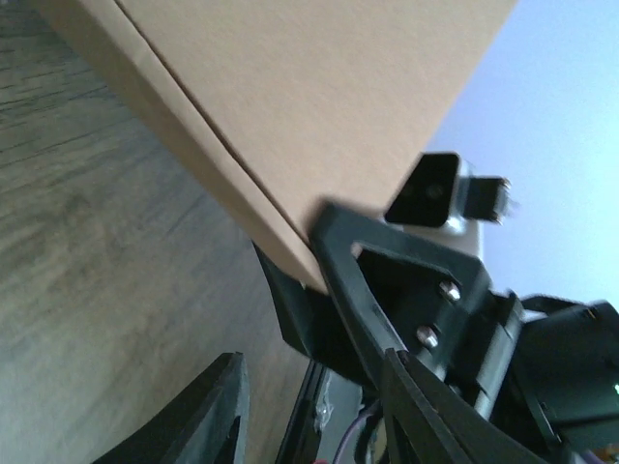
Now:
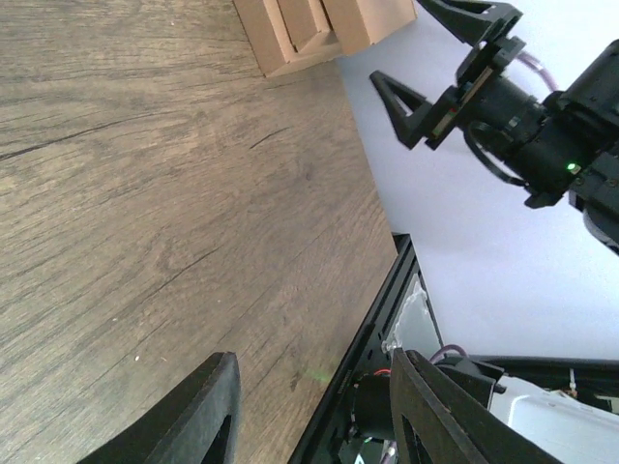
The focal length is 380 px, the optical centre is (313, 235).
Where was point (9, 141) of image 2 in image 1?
out of view
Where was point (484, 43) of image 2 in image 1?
moved
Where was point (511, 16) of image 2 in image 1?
moved
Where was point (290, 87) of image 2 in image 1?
hidden
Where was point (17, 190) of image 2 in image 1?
out of view
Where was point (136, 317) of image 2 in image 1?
out of view
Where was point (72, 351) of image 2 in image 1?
out of view
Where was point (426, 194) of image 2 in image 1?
hidden
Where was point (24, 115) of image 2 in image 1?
out of view
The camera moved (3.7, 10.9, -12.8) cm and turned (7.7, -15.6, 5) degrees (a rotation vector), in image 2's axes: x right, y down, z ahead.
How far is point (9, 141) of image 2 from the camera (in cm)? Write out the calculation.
In image 1: out of view, so can't triangulate
Depth by eye ≈ 18.7 cm
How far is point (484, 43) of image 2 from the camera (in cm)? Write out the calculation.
In image 1: it moved, so can't triangulate
Depth by eye ≈ 30.9 cm
